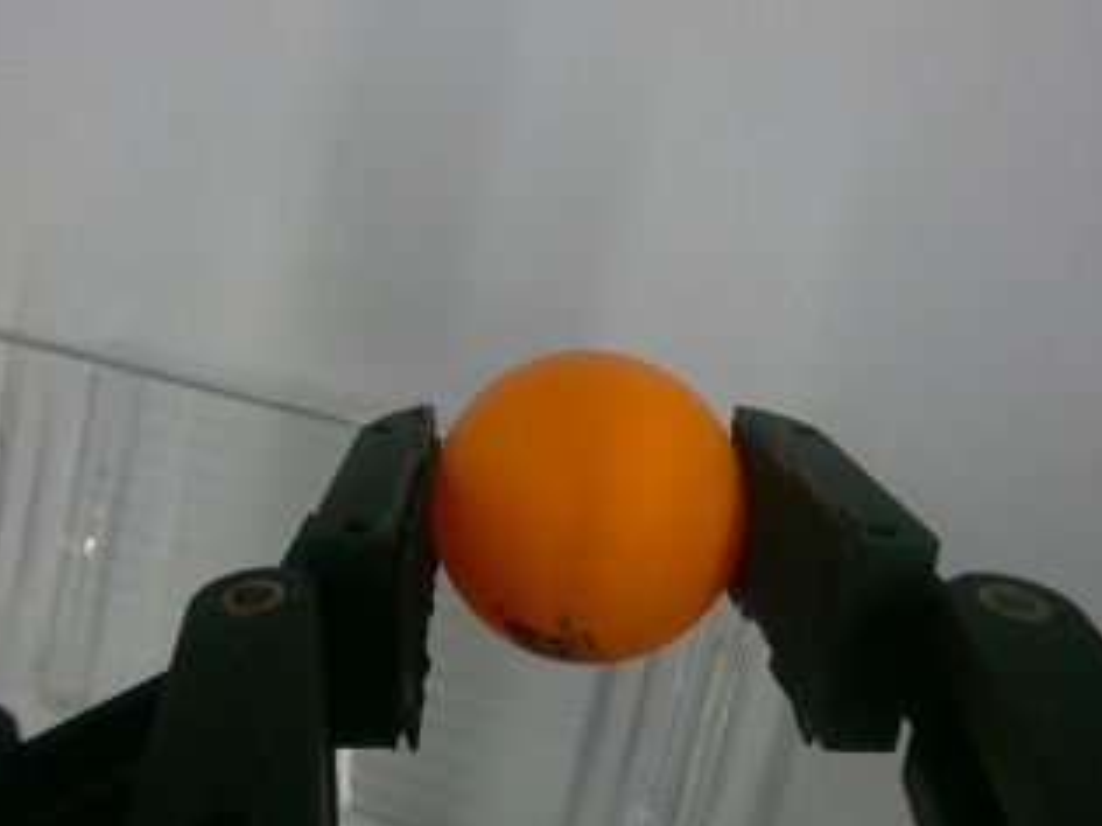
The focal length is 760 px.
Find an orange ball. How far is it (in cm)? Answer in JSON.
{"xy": [585, 505], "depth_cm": 7.6}
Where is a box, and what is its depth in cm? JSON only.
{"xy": [40, 526], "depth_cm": 32.0}
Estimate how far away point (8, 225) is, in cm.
31.8
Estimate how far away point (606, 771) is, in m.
0.27
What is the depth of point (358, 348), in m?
0.28
